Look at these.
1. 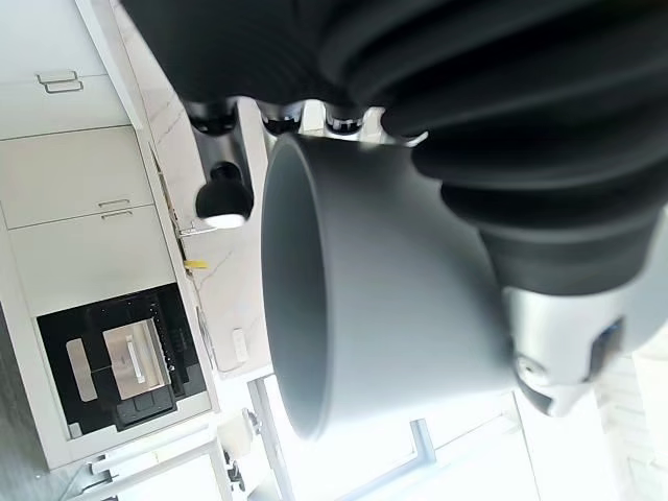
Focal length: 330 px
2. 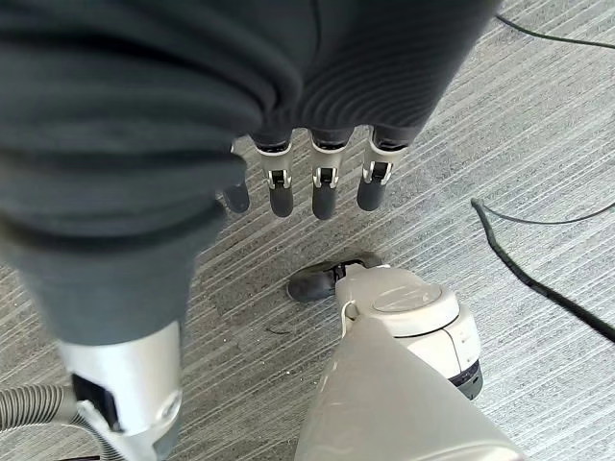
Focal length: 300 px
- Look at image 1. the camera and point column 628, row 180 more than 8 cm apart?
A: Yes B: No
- B
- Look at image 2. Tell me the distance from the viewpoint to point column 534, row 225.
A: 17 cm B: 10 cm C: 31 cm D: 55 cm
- D
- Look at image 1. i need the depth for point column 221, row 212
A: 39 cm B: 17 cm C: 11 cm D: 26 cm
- C
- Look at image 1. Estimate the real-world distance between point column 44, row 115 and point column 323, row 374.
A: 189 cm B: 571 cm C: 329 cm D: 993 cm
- A
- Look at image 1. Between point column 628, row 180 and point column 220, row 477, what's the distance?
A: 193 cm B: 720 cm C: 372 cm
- A
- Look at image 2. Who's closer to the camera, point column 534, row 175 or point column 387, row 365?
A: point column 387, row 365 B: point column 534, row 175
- A
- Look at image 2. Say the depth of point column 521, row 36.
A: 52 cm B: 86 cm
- A
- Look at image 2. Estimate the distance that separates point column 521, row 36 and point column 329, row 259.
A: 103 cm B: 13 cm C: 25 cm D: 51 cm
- D
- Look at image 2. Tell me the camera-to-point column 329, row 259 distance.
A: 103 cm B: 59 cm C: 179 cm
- B
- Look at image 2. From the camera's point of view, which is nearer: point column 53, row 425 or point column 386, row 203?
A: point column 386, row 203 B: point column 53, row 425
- A
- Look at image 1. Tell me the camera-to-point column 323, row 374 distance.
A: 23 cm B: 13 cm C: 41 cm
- B
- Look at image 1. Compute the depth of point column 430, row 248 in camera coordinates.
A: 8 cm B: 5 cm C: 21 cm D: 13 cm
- A
